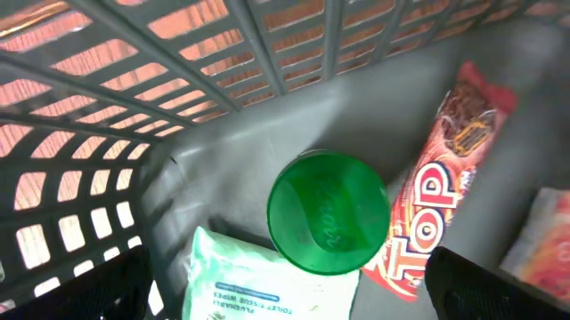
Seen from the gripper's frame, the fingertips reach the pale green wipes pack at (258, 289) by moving 0.8 inches left, 4.4 inches down and 3.2 inches forward.
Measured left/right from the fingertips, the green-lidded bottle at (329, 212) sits 0.9 inches right.
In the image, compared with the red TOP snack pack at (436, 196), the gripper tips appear lower.
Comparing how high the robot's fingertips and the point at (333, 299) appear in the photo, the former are higher.
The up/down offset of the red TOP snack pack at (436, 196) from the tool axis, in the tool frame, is 1.7 inches down.
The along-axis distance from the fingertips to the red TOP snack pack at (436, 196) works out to 4.2 inches.
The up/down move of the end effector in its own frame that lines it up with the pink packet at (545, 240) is 2.6 inches down.
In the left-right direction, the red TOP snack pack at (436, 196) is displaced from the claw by 4.3 inches right.
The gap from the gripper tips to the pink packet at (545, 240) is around 8.4 inches.
